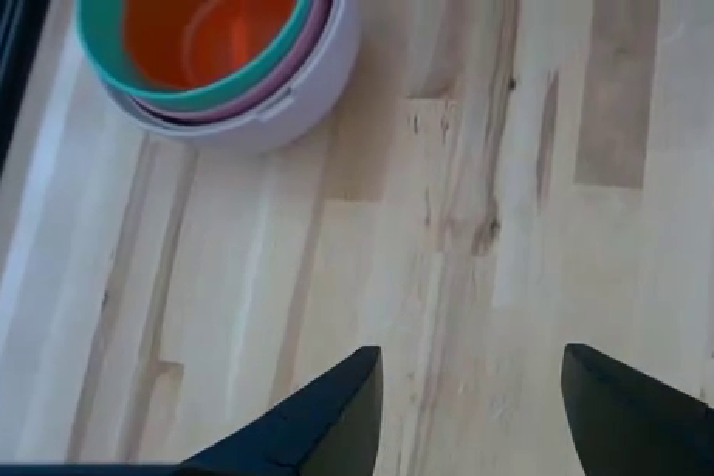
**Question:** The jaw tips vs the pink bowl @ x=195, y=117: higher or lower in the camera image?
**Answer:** lower

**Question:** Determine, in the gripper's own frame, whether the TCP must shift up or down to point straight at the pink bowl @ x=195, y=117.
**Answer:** up

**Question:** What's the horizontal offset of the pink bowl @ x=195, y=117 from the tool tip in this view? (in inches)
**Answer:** left by 5.6 inches

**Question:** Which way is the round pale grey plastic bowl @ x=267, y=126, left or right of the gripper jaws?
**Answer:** left

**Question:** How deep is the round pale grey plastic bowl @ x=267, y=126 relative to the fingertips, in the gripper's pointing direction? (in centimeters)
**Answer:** approx. 22.1 centimeters

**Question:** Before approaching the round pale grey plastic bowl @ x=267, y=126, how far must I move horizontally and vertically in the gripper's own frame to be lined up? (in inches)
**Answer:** left by 4.0 inches; up by 1.7 inches

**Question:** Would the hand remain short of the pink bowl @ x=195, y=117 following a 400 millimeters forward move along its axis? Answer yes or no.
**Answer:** no

